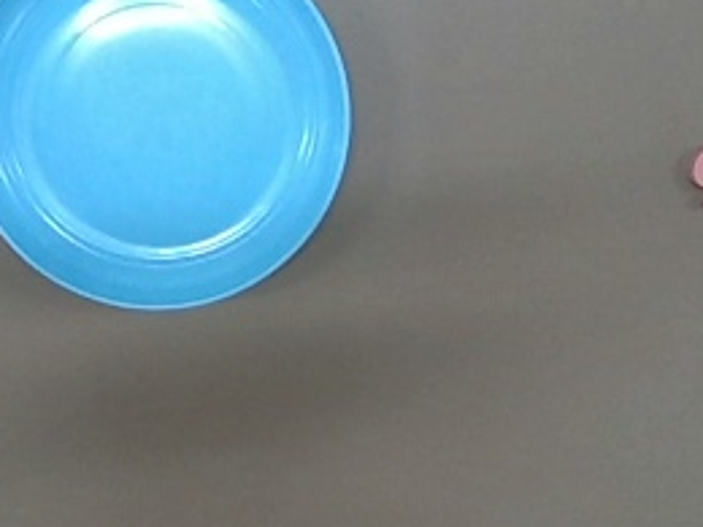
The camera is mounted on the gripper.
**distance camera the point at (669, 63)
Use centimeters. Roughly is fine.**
57

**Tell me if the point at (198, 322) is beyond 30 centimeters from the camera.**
Yes.

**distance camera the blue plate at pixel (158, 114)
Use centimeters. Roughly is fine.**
54

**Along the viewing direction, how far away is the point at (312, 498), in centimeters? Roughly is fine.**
60

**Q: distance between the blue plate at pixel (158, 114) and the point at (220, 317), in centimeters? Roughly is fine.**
12

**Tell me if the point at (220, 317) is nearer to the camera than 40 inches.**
Yes.

